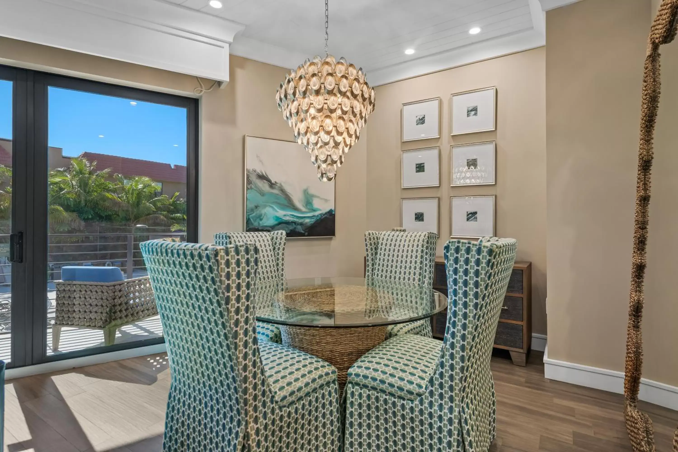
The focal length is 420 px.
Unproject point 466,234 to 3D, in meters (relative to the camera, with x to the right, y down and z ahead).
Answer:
(1.23, 0.09, 4.07)

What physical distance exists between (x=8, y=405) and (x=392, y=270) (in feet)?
8.61

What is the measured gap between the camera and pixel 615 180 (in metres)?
2.81

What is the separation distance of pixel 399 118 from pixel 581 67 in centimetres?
194

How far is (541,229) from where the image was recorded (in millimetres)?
3674

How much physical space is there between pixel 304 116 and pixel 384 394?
161cm

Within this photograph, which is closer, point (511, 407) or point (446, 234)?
point (511, 407)

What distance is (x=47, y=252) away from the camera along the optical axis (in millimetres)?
3197

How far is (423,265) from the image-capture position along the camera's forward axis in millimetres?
3051

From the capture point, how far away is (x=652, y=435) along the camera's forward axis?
6.76ft

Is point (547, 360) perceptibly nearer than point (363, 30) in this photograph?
Yes

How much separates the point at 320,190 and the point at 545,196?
7.18 feet

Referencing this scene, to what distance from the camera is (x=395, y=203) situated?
4.64m

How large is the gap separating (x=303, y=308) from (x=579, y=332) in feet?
6.85

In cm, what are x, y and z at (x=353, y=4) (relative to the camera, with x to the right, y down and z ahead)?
(11, -173, 328)

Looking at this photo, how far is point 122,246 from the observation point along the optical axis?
11.5ft

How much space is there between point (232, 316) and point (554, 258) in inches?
97.9

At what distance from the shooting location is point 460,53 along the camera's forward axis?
13.4 ft

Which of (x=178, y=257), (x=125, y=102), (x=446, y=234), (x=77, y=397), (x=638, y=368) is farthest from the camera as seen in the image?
(x=446, y=234)

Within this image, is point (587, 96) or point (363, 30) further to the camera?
point (363, 30)

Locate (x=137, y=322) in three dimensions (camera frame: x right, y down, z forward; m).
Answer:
(-1.72, 0.82, 3.60)

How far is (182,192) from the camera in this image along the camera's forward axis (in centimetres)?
383

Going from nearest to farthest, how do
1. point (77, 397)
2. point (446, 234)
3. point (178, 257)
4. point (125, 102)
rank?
1. point (178, 257)
2. point (77, 397)
3. point (125, 102)
4. point (446, 234)
